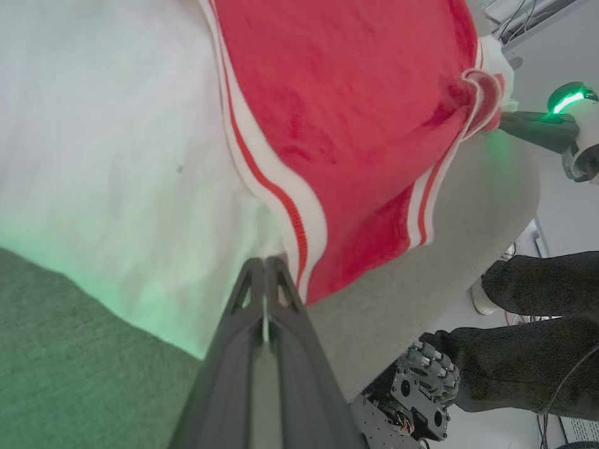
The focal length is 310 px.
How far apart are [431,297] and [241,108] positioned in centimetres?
17.0

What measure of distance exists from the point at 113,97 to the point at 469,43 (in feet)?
1.14

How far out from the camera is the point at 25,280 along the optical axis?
0.08 m

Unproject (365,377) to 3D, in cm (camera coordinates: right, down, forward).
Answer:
(3.4, 8.1, 16.8)

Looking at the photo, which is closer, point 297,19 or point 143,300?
point 143,300

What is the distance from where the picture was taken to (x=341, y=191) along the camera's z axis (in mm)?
157

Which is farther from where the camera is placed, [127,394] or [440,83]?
[440,83]

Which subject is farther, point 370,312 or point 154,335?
point 370,312

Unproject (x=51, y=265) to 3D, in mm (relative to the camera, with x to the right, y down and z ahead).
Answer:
(-78, 13, 89)

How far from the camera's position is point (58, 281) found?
89 mm

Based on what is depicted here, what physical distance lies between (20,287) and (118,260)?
1.11 inches

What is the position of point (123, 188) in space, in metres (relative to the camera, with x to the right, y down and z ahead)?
(-0.060, -0.012, 0.098)

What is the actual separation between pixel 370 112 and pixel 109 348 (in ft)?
0.60

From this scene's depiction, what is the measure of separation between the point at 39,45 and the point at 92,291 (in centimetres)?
8.5

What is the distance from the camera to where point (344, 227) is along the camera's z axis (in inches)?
6.09

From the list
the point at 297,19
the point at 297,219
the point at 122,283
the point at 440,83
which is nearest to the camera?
the point at 122,283

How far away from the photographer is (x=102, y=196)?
9.5 centimetres

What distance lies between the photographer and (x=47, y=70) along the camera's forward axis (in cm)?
9.2

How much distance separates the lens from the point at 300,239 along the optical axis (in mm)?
130

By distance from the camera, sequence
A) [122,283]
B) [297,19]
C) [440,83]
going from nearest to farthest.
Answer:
1. [122,283]
2. [297,19]
3. [440,83]

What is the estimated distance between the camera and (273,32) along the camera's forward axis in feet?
0.51

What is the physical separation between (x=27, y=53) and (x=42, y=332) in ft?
0.30

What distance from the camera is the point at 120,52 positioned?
0.346 ft
